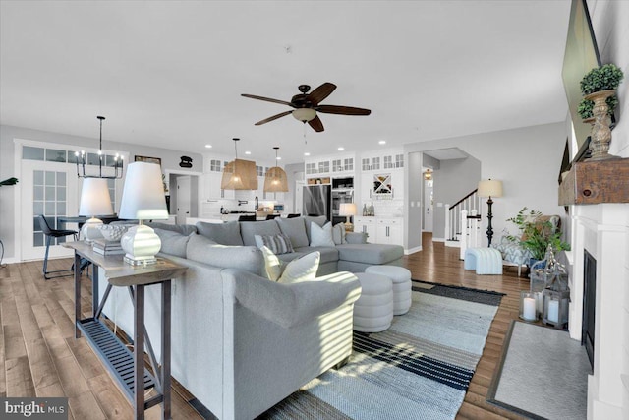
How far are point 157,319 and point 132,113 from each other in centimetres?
404

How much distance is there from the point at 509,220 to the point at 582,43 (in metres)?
4.66

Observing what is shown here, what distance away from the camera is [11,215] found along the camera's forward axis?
18.4ft

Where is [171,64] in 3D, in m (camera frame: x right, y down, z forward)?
(-1.49, -1.52, 3.08)

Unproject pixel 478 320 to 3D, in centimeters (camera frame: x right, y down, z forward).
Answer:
(163, 110, 295)

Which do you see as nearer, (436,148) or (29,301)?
(29,301)

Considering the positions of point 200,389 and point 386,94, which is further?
point 386,94

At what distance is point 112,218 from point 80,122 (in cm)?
182

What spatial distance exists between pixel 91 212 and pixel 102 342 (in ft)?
4.21

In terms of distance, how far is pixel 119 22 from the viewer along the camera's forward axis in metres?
2.40

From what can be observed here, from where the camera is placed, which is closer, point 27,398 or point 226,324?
point 226,324

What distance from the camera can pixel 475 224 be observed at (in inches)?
227

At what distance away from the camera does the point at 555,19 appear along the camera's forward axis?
2.34m

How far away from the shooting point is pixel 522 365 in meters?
2.12

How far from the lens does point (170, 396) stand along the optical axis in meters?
1.62

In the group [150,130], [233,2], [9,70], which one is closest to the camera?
[233,2]

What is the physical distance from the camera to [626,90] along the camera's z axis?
125cm

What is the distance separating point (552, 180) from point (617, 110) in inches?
186

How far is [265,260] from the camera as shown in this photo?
178 centimetres

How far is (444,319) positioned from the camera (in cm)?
296

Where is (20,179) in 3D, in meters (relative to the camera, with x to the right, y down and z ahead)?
(-5.67, -0.59, 5.70)

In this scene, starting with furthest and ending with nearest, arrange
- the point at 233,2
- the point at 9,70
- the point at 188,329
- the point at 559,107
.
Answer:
1. the point at 559,107
2. the point at 9,70
3. the point at 233,2
4. the point at 188,329

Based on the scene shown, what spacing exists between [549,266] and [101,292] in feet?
15.4
